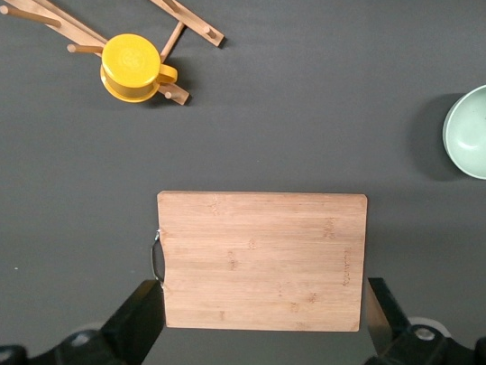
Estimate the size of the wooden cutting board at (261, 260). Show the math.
Real size ~ 32.3 cm
Edges: (165, 259), (362, 263)
Size in the image = sqrt((362 - 165)**2 + (263 - 259)**2) = 197 px
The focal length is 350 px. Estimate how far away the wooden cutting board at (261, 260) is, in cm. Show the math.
Distance = focal length * real size / size in the image = 350 * 32.3 / 197 = 57.4 cm
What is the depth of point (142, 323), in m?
0.128
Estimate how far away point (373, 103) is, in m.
0.531
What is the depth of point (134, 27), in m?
0.514
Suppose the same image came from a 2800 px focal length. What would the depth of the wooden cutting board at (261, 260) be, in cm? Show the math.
Distance = focal length * real size / size in the image = 2800 * 32.3 / 197 = 459.1 cm
